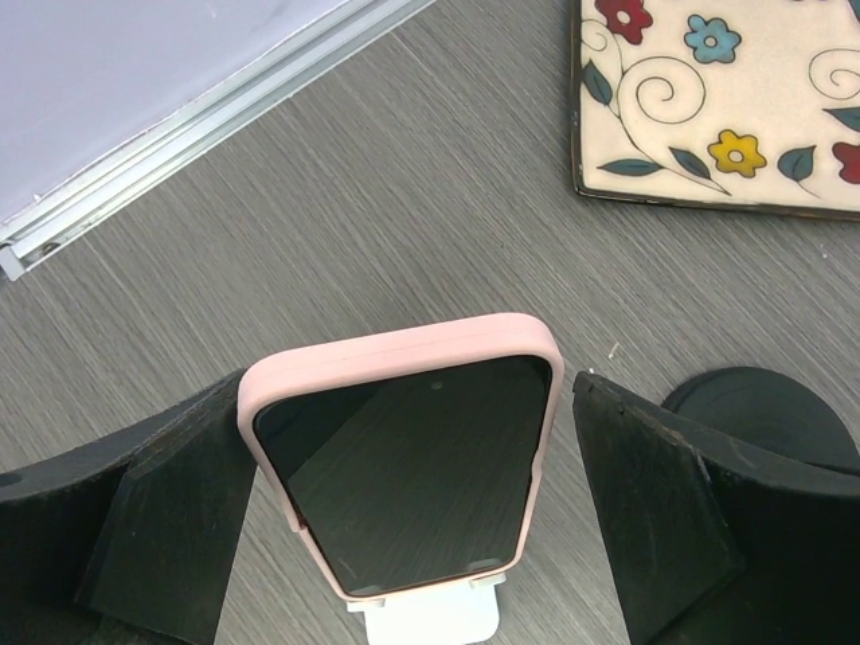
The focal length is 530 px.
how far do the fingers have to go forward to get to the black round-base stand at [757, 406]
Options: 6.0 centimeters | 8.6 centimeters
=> 6.0 centimeters
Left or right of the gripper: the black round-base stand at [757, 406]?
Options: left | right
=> right
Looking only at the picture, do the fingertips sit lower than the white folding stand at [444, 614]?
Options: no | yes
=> no
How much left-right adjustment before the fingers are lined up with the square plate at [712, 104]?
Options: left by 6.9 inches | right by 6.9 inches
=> right by 6.9 inches
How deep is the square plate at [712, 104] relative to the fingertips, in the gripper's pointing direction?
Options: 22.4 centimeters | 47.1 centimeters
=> 22.4 centimeters
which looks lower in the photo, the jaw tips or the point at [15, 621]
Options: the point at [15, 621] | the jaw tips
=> the point at [15, 621]
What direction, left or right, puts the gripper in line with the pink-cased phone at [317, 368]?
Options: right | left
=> left
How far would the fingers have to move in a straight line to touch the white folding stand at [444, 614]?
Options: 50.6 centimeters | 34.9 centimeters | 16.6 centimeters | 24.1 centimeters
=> 16.6 centimeters
